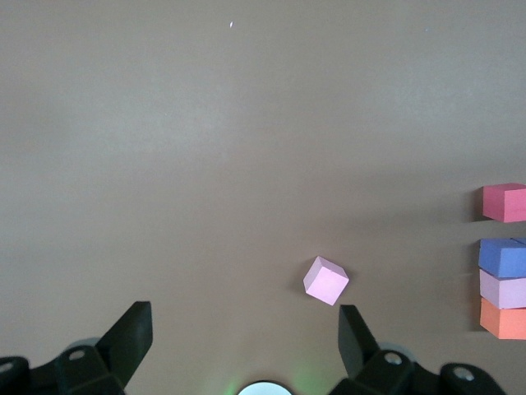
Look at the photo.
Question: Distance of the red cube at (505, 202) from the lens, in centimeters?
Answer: 57.0 cm

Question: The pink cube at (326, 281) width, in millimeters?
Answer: 79 mm

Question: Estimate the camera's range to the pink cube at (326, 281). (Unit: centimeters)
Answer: 60.6 cm

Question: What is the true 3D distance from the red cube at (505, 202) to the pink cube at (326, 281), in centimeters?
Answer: 35.2 cm

